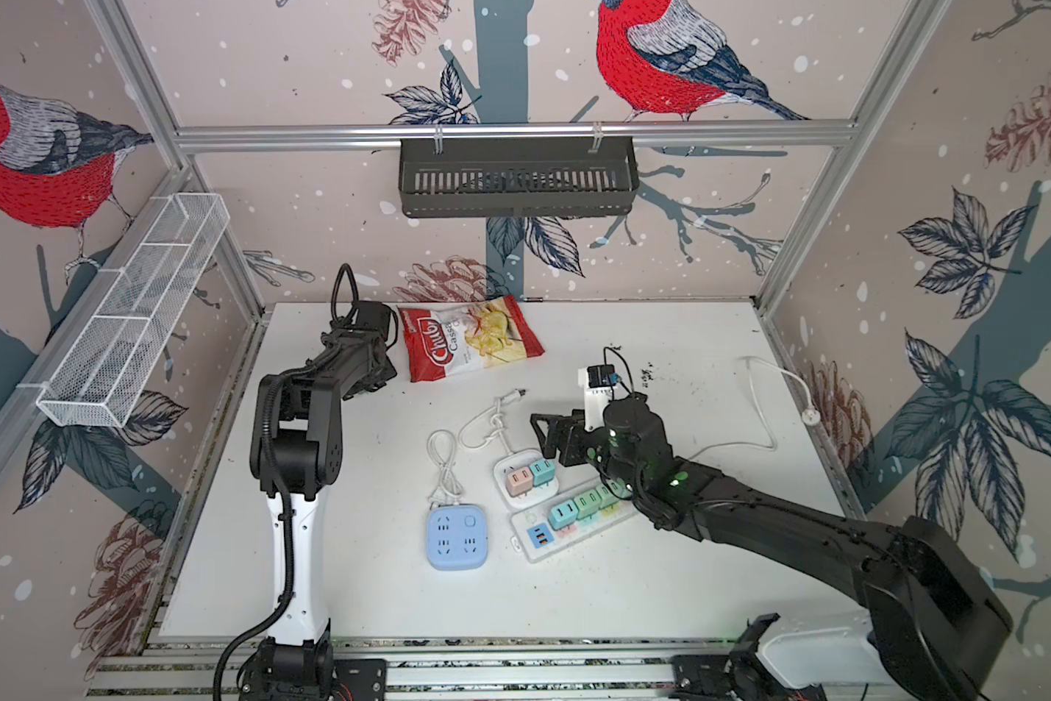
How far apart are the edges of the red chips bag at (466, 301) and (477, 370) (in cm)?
16.0
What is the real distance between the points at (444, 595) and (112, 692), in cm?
48.6
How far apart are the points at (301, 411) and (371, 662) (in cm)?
39.2
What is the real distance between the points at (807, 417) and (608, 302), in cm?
47.1
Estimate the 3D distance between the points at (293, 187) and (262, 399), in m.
0.583
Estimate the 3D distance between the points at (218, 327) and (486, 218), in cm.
61.7
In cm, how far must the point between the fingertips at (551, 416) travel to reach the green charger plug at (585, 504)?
15.0
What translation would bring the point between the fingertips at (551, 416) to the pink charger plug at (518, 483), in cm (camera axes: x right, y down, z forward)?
-5.1, 11.3, 2.8
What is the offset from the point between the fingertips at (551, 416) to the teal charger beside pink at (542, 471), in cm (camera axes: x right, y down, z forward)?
-1.1, 9.6, 3.9
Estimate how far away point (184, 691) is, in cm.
76.5
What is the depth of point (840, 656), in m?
0.532
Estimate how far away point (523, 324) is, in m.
1.186
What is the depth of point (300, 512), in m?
0.625
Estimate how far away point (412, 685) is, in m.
0.765
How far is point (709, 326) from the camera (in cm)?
119.3
